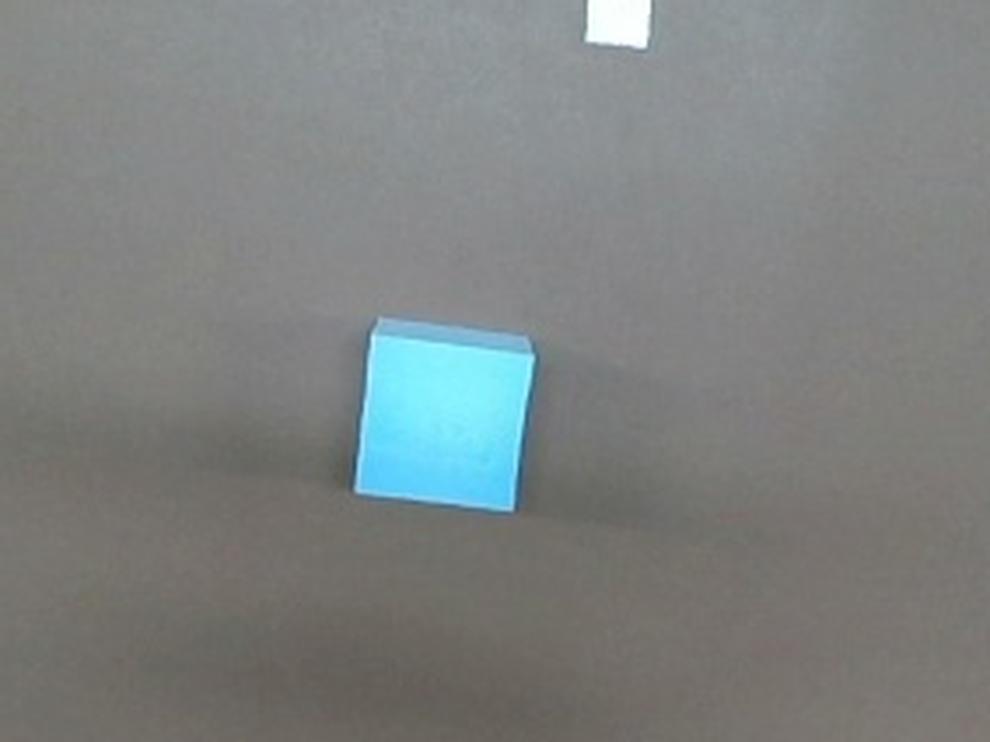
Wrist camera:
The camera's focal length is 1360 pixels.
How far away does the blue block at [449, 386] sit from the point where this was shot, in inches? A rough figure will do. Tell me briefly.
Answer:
From where the picture was taken, the blue block at [449, 386] is about 20in away.
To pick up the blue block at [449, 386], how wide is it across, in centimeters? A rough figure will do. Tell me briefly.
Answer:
The span of the blue block at [449, 386] from edge to edge is 6cm.
